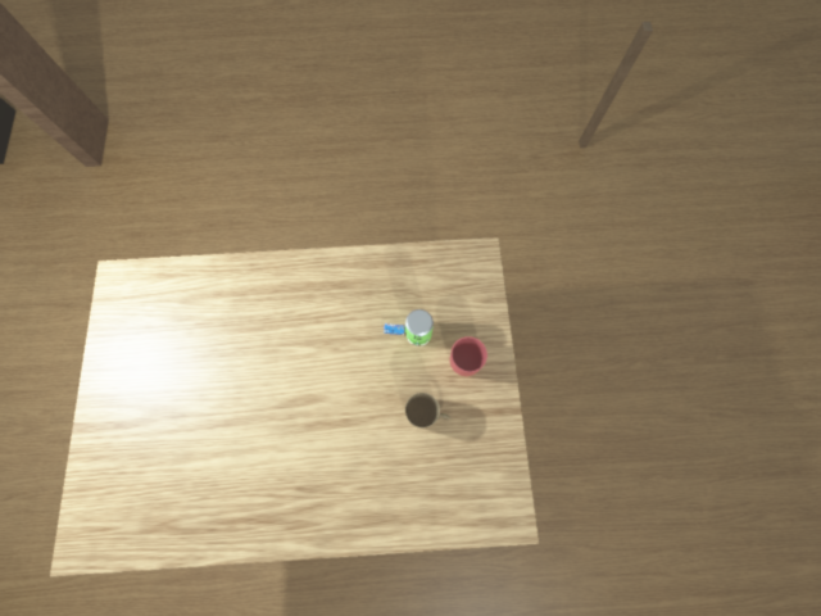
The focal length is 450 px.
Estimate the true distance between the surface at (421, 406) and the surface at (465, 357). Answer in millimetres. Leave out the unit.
167
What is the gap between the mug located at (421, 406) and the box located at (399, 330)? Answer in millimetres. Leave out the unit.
164
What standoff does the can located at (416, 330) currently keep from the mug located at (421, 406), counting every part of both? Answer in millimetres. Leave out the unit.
128
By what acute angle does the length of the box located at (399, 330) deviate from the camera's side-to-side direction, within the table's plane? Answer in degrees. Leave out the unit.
6
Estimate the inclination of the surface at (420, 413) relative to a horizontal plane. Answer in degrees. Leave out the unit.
0
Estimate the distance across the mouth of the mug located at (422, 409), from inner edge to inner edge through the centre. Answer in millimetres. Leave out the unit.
80
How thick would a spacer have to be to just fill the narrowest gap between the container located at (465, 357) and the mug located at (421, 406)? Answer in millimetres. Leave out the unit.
90
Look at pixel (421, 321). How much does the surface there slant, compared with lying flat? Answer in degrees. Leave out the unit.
0
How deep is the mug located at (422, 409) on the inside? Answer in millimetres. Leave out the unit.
74
